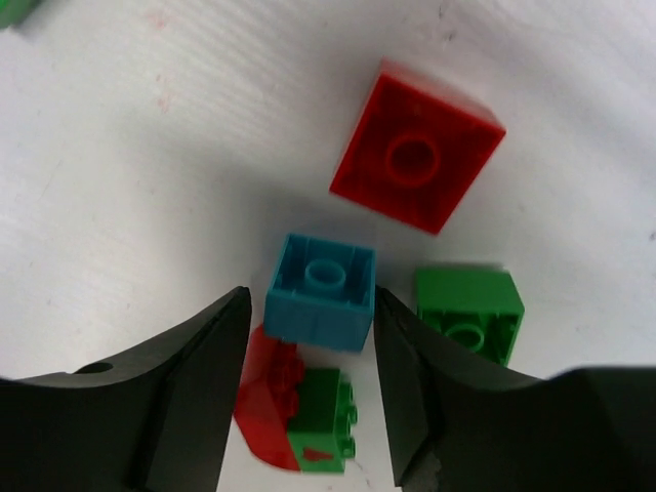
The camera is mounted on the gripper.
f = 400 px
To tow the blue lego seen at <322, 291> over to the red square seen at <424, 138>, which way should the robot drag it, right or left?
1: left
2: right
2
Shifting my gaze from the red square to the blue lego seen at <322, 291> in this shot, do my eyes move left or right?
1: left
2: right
1
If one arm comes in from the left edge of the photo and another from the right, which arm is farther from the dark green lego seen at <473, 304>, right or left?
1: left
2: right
1
